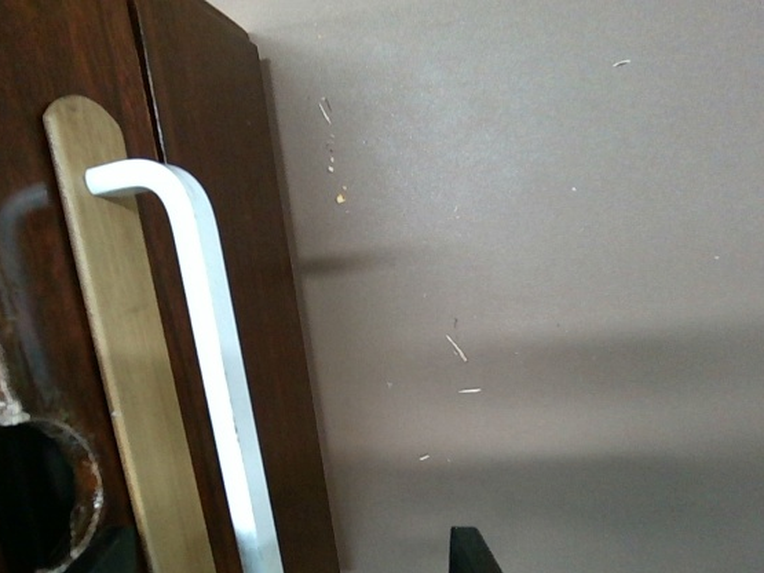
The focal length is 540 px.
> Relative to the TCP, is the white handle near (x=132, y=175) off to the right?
no
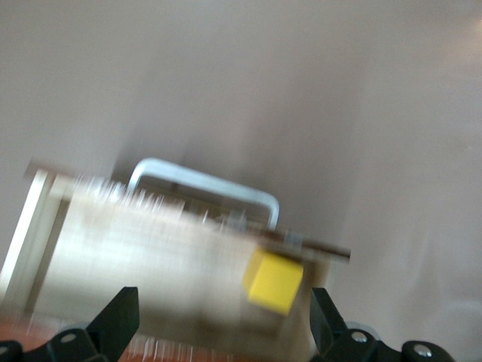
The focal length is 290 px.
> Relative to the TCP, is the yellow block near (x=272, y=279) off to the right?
yes
